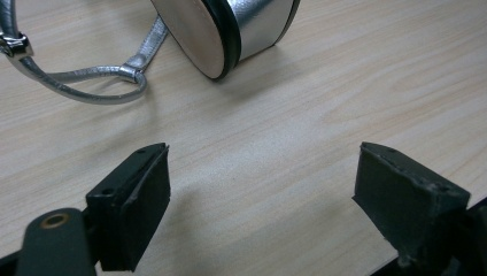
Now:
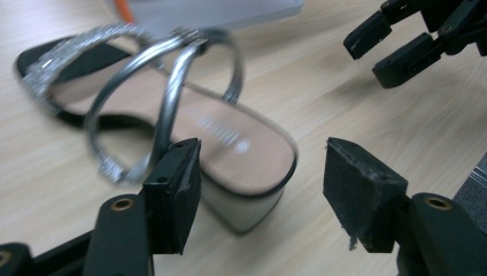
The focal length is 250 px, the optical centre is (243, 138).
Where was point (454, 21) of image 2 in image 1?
out of view
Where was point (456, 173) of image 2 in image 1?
out of view
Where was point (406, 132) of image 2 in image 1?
out of view
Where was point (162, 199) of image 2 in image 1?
on the gripper
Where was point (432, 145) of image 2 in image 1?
out of view
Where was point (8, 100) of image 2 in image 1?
out of view
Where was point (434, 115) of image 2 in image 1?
out of view
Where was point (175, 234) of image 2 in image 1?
on the gripper
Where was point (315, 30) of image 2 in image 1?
out of view
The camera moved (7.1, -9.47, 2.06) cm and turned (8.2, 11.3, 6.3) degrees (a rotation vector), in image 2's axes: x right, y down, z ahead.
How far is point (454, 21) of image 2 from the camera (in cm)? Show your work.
Same point in image 1: out of view, so can't triangulate
Depth by eye ~ 17.0 cm
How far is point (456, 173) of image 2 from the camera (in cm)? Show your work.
Same point in image 1: out of view, so can't triangulate
Depth by eye ~ 21.6 cm
